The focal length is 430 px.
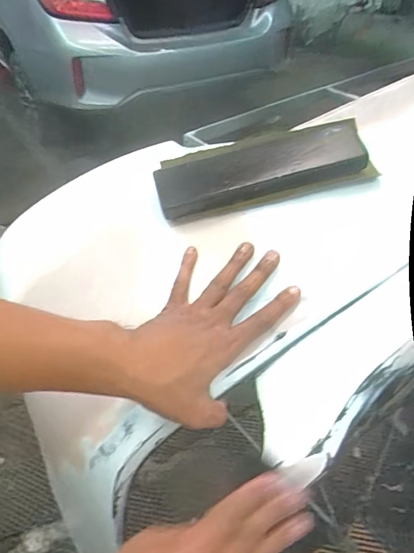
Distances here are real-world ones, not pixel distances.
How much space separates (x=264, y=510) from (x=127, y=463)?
0.450 ft

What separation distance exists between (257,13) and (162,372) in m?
2.457

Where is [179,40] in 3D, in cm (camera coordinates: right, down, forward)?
(-13.7, -118.1, 216.2)

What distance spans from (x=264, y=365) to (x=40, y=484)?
1.144 meters

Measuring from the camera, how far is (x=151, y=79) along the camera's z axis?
2.093 meters

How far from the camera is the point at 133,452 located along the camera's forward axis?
407 mm

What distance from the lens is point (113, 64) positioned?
6.721 ft

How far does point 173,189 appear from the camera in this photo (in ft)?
1.491

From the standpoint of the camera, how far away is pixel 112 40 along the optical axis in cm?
200.7

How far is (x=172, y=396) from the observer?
1.120ft

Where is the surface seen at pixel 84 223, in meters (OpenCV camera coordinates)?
(-0.186, -0.080, 0.654)

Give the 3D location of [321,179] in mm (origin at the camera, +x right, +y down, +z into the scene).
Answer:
(124, -104, 467)

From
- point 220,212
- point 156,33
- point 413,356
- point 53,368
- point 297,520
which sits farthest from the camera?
point 156,33

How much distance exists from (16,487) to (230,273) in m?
1.193

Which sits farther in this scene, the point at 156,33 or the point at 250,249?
the point at 156,33

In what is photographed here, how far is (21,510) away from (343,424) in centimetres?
119.1

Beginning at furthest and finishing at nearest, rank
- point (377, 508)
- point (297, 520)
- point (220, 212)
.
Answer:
point (377, 508), point (220, 212), point (297, 520)

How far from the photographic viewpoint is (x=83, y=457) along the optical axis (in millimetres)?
444

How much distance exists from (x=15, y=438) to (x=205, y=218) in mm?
1218

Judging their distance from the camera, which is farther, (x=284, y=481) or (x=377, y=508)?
(x=377, y=508)

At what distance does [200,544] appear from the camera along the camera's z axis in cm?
30.4

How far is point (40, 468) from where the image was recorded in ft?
4.228

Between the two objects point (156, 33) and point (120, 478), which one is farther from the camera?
point (156, 33)
